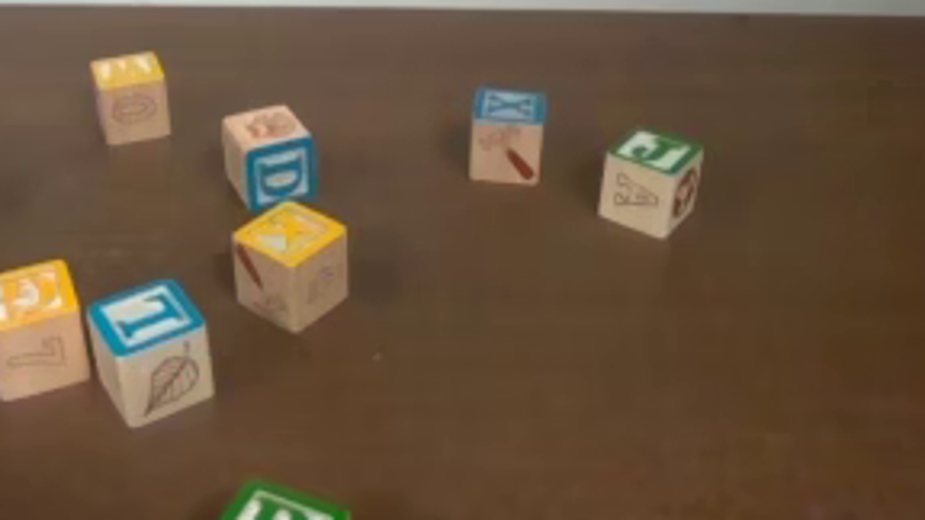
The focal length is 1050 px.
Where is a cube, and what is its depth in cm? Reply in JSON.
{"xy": [149, 335], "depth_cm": 32.6}
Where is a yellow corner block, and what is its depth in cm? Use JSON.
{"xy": [20, 296], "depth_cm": 34.2}
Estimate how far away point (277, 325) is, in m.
0.38
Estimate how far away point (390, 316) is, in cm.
38.0
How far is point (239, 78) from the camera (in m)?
0.55
